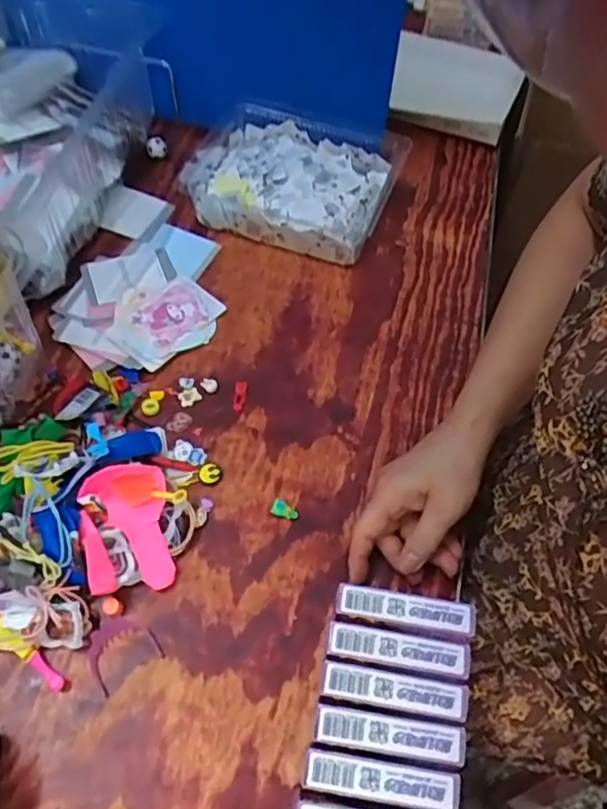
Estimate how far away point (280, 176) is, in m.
0.67
